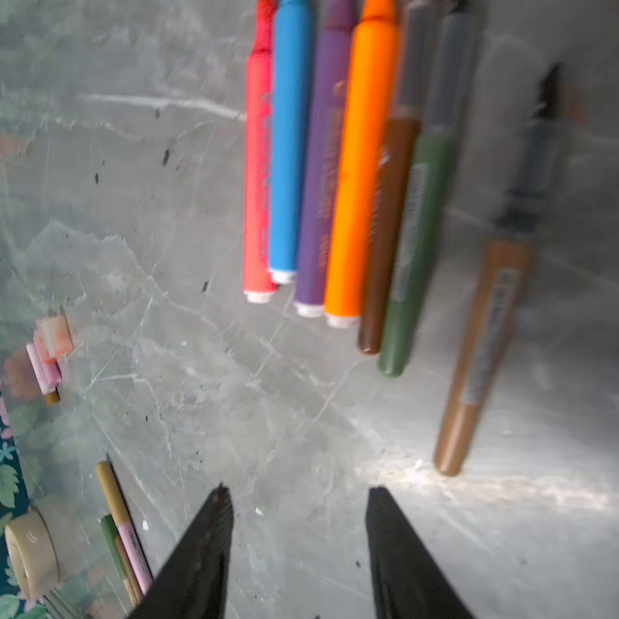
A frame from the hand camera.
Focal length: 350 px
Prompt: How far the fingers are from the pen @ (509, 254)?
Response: Around 3.6 inches to the pen @ (509, 254).

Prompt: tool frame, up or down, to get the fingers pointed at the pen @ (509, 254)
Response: You'd move up.

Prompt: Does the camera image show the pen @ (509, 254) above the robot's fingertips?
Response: Yes.

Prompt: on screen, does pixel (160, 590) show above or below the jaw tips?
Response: Pixel (160, 590) appears below the jaw tips in the picture.

